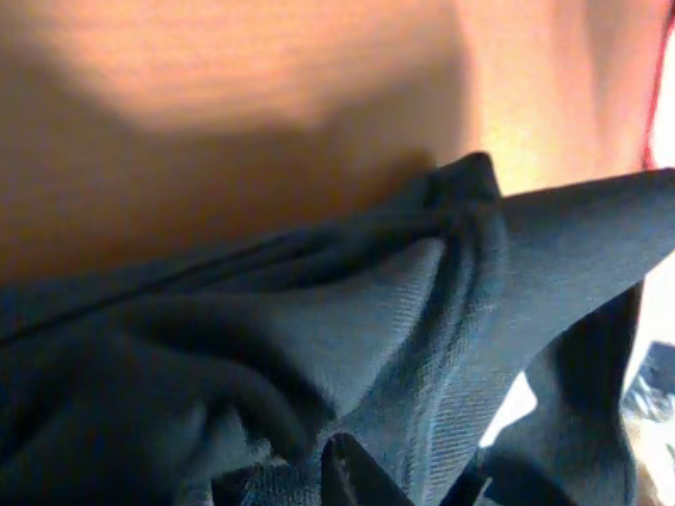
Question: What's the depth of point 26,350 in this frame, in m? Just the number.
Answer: 0.08

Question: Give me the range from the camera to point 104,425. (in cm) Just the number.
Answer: 8

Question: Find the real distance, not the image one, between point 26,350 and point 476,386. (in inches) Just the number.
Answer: 4

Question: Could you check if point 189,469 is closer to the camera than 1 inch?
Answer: no

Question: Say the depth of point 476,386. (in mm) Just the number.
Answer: 145

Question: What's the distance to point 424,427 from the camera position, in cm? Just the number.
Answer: 13

